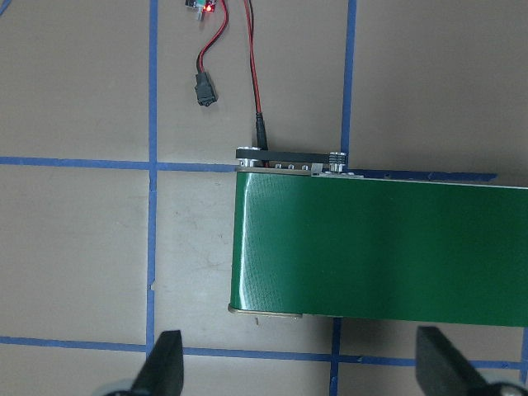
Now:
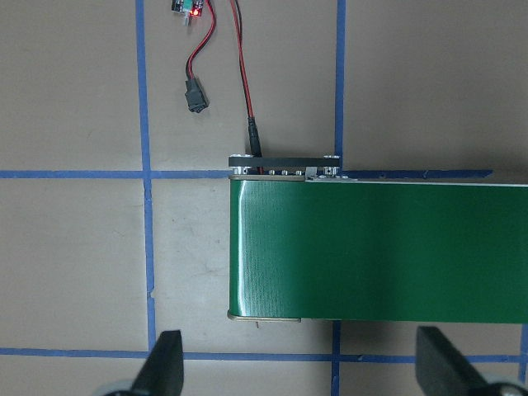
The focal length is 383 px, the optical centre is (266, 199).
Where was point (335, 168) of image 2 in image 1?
[341, 165]
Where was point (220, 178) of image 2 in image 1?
[226, 172]
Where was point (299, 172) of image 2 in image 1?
[305, 167]
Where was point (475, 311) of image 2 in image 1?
[477, 312]
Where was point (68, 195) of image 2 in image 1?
[74, 184]
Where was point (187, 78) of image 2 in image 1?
[197, 72]
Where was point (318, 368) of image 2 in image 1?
[316, 368]
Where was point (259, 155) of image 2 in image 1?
[266, 149]
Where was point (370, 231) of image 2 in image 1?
[374, 228]
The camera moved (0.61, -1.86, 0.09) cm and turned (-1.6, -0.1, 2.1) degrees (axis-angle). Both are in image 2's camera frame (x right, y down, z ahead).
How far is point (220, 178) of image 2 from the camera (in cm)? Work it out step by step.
Match in image 1: (226, 172)
Lens distortion: small
Corrected for the turn = (226, 172) rotated by (1.6, 0.1, -2.1) degrees = (225, 163)
Parallax in y = 163 - 178 = -15 px
Pixels from centre = 163 - 199 = -36 px
Depth = (focal length * move down - pixels from centre * move ahead) / parallax = (383 * (-1.86) - (-36) * 0.09) / (-15) = (-712.38 - (-3.24)) / (-15) = -709.14 / (-15) = 47.3 cm
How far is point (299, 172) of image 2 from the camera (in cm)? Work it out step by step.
Match in image 1: (305, 167)
Lens distortion: small
Corrected for the turn = (305, 167) rotated by (1.6, 0.1, -2.1) degrees = (304, 155)
Parallax in y = 155 - 172 = -17 px
Pixels from centre = 155 - 199 = -44 px
Depth = (focal length * move down - pixels from centre * move ahead) / parallax = (383 * (-1.86) - (-44) * 0.09) / (-17) = (-712.38 - (-3.96)) / (-17) = -708.42 / (-17) = 41.7 cm
